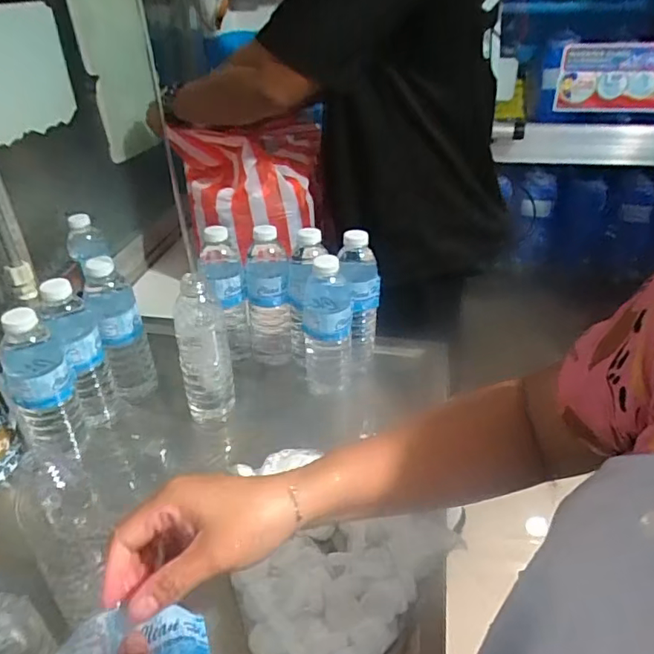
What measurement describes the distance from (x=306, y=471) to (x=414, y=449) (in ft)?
0.26

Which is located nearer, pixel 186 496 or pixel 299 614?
pixel 186 496

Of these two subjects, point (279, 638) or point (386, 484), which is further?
point (279, 638)

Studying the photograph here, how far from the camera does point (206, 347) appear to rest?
0.63 metres

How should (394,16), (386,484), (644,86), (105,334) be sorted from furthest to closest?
1. (644,86)
2. (394,16)
3. (105,334)
4. (386,484)

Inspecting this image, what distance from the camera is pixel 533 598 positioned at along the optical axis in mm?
339

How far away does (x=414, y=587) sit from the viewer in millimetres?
504

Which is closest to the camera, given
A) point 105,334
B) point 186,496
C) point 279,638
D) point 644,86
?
point 186,496

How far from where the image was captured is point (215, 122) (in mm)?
903

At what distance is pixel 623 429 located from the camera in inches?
12.80

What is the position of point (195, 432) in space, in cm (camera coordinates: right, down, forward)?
(-17.3, 14.0, 70.0)

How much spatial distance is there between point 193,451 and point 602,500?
524 millimetres

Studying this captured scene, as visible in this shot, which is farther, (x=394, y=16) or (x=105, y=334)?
(x=394, y=16)

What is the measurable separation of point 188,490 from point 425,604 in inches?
11.63

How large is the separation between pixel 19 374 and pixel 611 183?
1436 mm

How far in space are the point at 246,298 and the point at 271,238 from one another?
92mm

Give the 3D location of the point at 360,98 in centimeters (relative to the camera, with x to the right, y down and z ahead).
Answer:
(5.8, -38.9, 90.3)

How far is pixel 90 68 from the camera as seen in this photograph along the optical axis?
957mm

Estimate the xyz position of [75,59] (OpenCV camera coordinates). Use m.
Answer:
(-0.432, -0.460, 0.910)

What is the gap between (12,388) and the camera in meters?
0.57

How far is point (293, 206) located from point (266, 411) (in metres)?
0.42

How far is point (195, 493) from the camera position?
0.33 meters

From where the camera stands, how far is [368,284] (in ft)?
2.31
